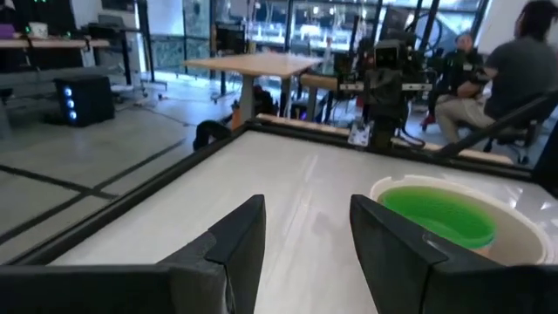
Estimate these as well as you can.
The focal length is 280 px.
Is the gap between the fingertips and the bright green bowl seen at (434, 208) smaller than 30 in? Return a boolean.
True

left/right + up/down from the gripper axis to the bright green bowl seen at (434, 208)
Right 7.7 in / down 5.3 in

